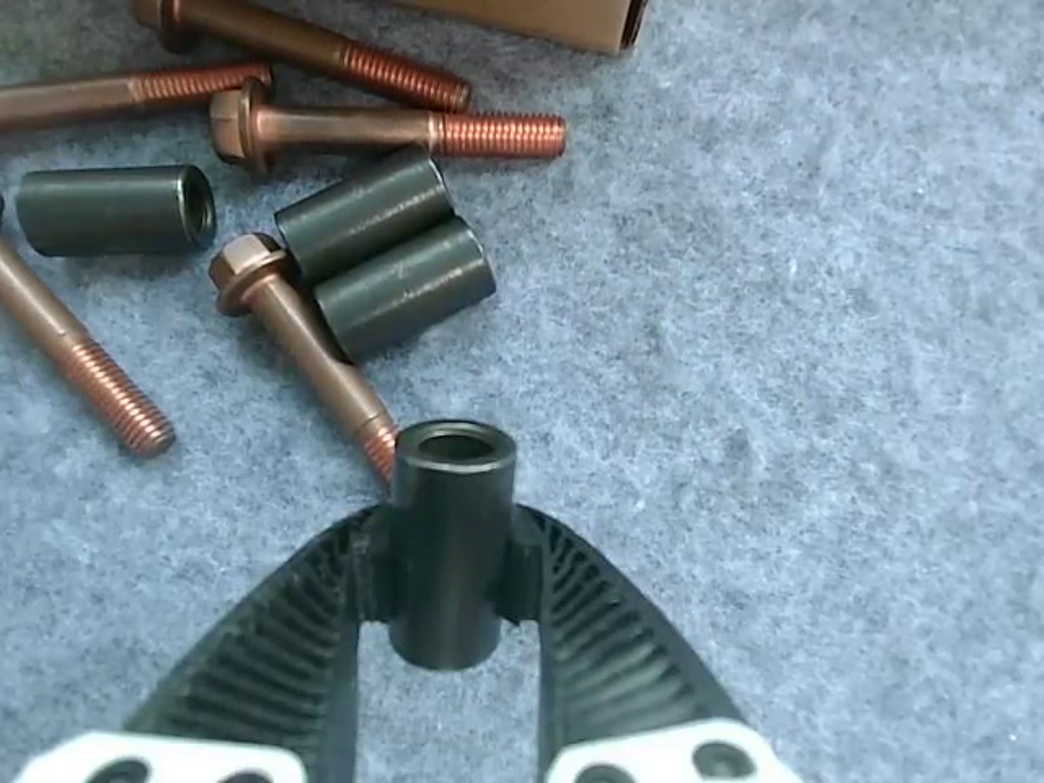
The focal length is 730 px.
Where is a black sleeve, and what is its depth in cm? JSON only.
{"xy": [451, 480], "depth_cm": 10.7}
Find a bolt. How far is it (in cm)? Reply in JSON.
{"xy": [304, 335], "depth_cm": 14.8}
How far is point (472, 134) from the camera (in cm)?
15.8
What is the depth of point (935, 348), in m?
0.161
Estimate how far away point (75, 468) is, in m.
0.155
